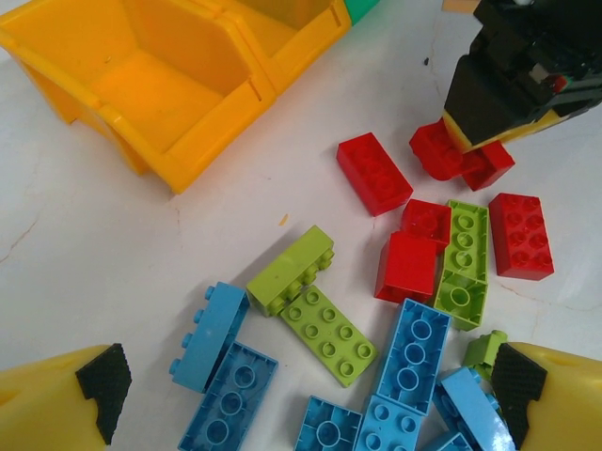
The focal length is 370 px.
With x increasing toward the image's left edge, which of the blue lego at (220, 321) or the lime brick at (323, 328) has the smaller x? the lime brick
When laying out callouts, which side of the blue brick at (222, 420), right or left, is farther from the gripper? left
An arrow in the image starts at the lime brick at (323, 328) and ends at the blue lego at (220, 321). Ignoring vertical movement, which way does it point, left or right? left
